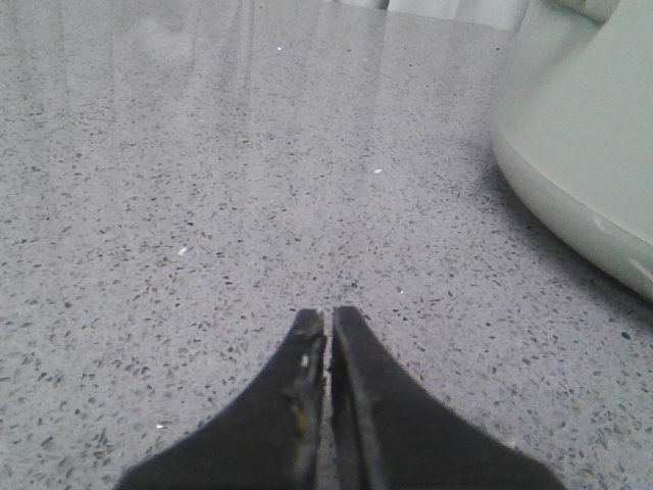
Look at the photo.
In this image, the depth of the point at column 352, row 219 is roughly 23.4 centimeters.
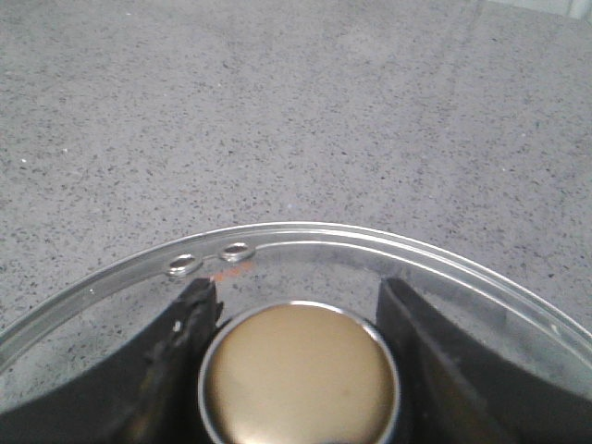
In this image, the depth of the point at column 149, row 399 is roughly 6.4 centimeters.
